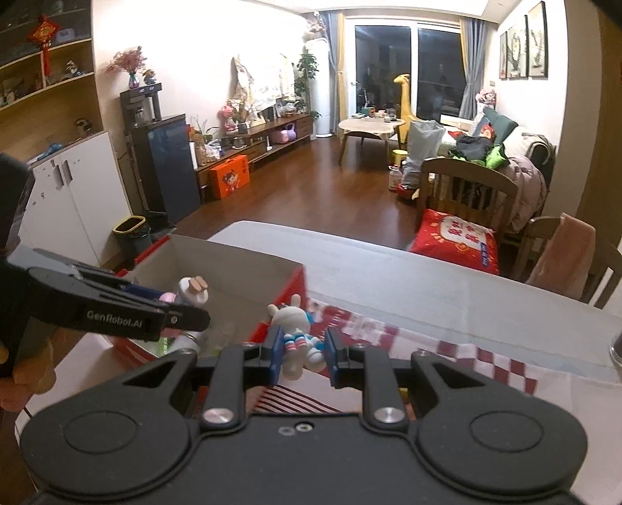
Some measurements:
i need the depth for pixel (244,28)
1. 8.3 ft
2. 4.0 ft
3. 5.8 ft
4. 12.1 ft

1

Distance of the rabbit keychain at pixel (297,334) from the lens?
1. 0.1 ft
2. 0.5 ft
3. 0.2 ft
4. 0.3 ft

2

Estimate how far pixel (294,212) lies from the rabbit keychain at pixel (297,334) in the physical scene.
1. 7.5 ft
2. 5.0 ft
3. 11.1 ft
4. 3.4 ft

1

